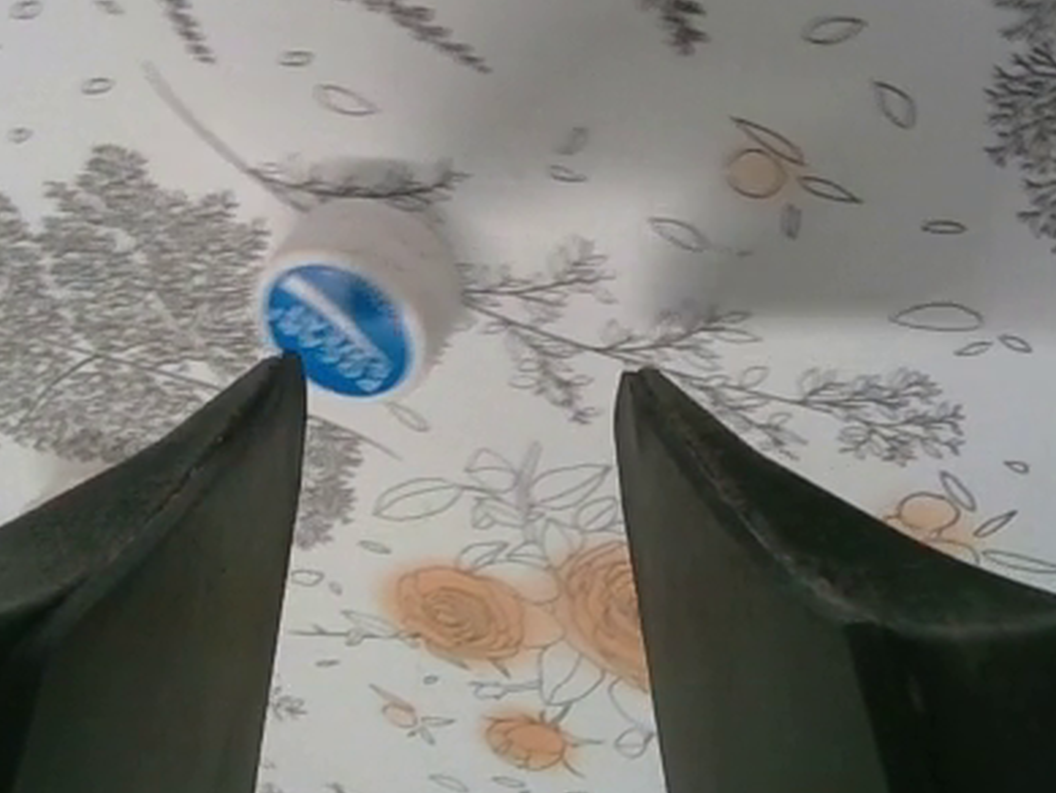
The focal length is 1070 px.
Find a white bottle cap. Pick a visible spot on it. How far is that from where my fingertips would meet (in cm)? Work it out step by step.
Where the fingertips would meet: pixel (456, 383), depth: about 14.9 cm
White bottle cap: pixel (359, 291), depth: about 15.5 cm
Forward = object depth - fingertip depth = 15.5 - 14.9 = 0.6 cm
Right of the fingertips: about -1.4 cm
Down from the fingertips: about -1.2 cm
Straight-line distance = sqrt(forward^2 + right^2 + down^2) = sqrt(0.6^2 + (-1.4)^2 + (-1.2)^2) = 1.9 cm
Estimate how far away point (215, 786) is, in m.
0.098
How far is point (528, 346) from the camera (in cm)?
16.9
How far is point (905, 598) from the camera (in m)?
0.068
